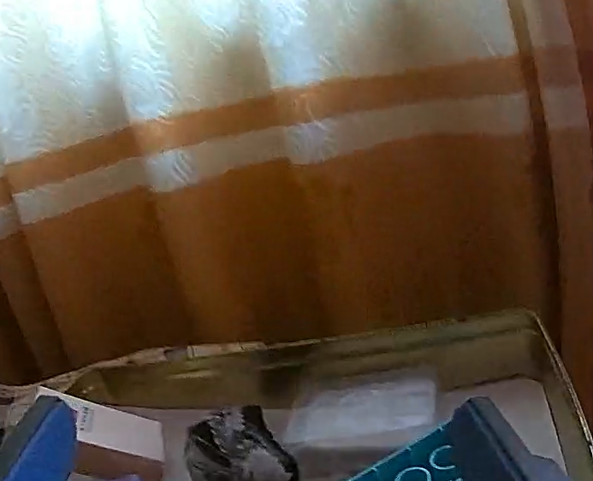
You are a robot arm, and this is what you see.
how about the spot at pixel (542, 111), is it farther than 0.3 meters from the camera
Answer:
yes
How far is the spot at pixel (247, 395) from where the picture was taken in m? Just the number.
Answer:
0.310
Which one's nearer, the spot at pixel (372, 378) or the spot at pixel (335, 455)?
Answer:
spot at pixel (335, 455)
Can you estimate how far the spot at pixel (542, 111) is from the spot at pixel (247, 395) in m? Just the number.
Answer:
0.330
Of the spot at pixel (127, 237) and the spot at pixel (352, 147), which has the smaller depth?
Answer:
spot at pixel (352, 147)
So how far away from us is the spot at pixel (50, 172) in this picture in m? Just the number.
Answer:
0.490
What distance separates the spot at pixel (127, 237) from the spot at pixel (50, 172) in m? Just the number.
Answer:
0.109
